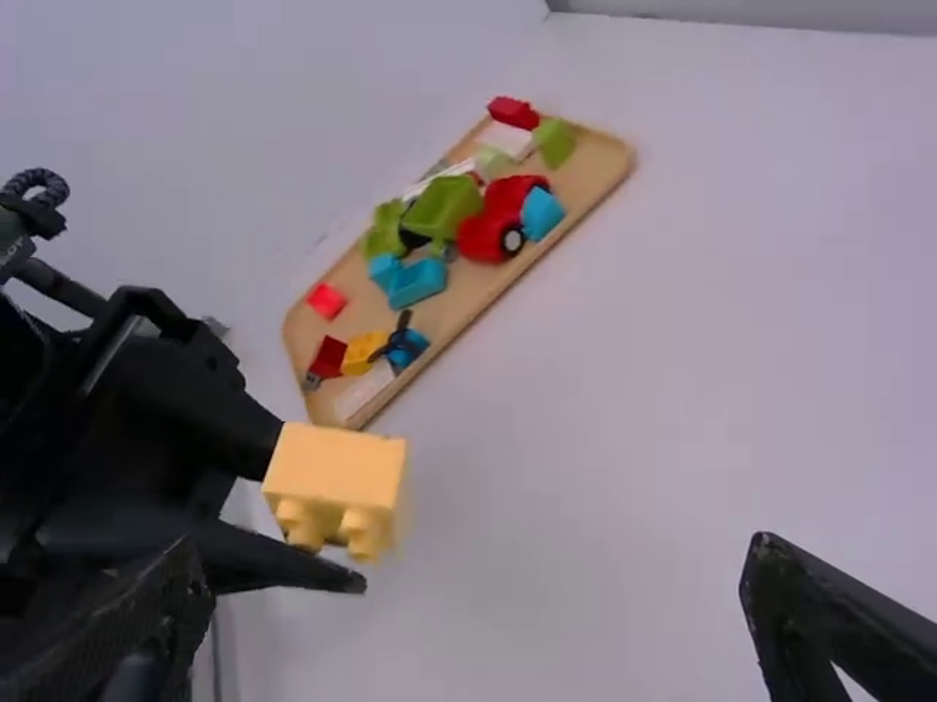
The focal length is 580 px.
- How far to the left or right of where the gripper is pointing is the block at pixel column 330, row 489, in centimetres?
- left: 3.4 centimeters
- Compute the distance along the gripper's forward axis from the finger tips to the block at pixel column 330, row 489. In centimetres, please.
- 3.9 centimeters
